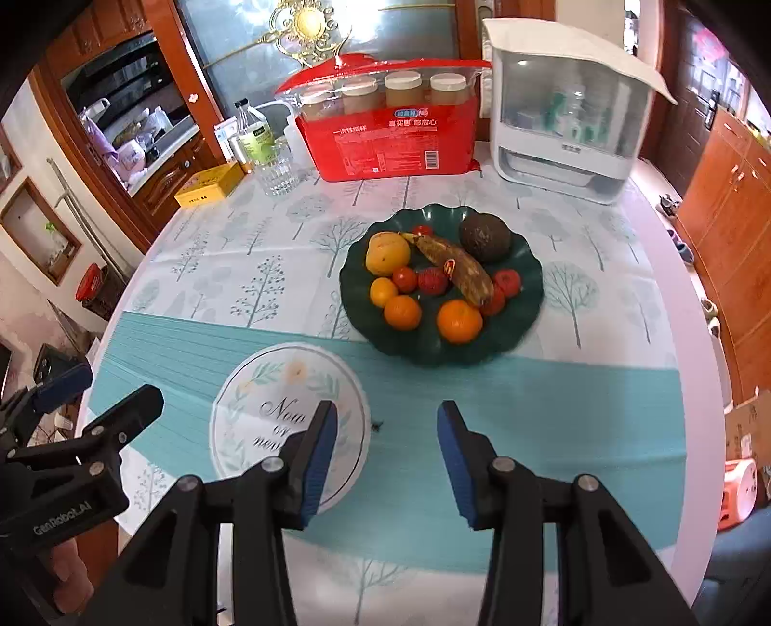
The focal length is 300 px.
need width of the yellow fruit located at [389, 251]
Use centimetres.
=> 5.0 centimetres.
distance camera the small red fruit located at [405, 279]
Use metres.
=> 0.332 metres.
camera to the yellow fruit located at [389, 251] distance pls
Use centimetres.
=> 32.8 centimetres.
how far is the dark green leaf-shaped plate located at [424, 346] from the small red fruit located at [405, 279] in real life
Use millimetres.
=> 81 millimetres.
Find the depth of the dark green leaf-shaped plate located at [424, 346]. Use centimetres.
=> 30.8 centimetres.
